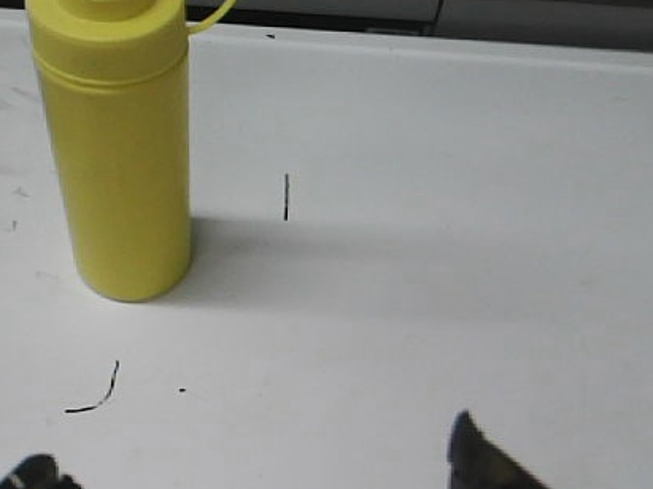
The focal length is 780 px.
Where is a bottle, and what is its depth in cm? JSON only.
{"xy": [107, 8], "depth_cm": 28.6}
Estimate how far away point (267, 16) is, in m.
0.569
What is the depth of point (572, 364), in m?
0.405
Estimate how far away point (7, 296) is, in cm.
41.3
